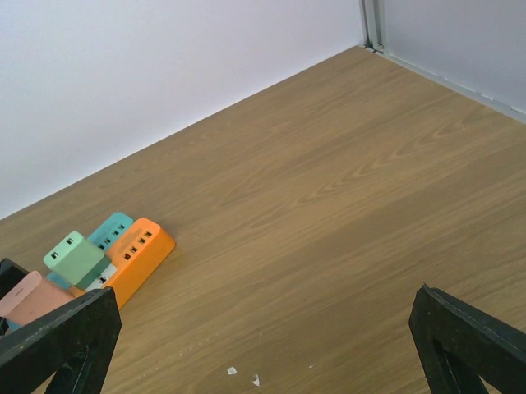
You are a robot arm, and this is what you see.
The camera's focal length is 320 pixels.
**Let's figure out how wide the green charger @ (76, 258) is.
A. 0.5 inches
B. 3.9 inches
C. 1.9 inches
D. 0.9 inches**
C.

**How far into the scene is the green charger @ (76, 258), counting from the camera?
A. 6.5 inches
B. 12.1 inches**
B.

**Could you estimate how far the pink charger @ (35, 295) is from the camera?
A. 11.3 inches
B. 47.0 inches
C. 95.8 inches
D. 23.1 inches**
A.

